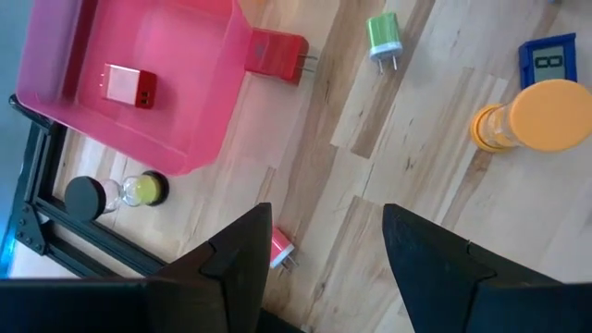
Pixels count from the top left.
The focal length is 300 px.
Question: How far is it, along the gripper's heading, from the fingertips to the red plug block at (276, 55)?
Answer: About 22.8 cm, forward only.

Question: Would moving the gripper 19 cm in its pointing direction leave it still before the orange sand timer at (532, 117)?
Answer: no

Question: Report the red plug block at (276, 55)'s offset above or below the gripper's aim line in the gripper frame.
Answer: Move 6.0 cm up.

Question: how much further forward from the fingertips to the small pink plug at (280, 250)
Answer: Approximately 16.8 cm.

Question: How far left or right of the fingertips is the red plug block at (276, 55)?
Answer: Should be 3.3 cm to the left.

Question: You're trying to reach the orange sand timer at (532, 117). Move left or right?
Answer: The answer is right.

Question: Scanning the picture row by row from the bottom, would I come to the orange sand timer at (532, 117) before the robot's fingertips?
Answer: No.

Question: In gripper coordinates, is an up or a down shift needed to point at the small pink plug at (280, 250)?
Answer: The gripper should go down.

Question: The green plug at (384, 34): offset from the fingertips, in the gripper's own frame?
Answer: You'd move 6.7 cm to the right, 7.8 cm up and 19.8 cm forward.

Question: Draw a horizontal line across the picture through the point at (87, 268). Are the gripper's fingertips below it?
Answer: No.

